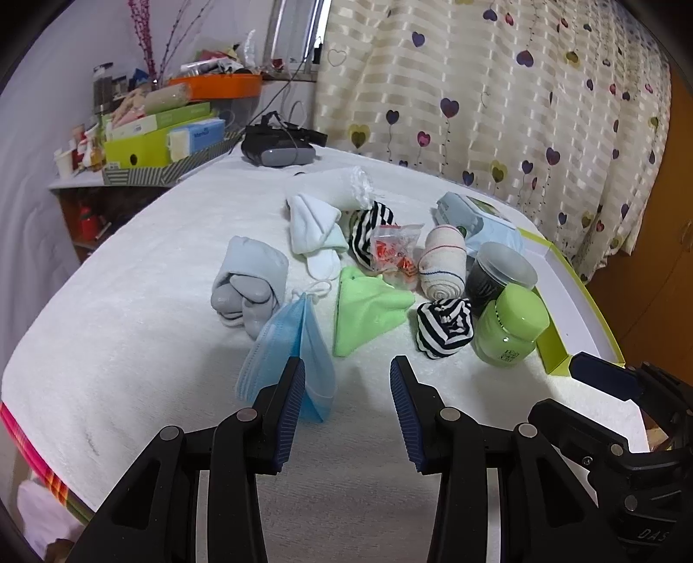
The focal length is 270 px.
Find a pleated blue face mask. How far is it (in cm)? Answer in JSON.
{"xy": [292, 333], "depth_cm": 16.0}
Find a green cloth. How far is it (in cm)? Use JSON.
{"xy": [371, 307], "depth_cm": 20.3}
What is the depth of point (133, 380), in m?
0.137
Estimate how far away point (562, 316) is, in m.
0.279
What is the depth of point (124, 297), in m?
0.183
